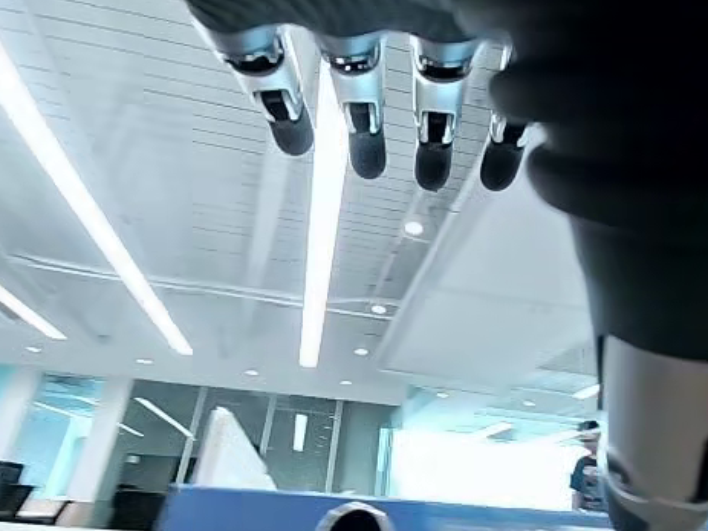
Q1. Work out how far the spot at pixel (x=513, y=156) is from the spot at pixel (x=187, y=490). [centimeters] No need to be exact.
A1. Around 17 centimeters.

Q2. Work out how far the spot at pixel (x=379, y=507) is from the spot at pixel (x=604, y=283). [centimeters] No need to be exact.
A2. Around 13 centimeters.

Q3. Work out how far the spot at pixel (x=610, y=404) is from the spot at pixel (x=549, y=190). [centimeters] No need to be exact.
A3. Around 4 centimeters.

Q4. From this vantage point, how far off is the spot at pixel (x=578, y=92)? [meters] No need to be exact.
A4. Its depth is about 0.05 meters.

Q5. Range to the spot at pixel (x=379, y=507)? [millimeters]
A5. That's 159 millimeters.

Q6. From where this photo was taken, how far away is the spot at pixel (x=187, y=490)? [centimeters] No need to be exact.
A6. About 18 centimeters from the camera.

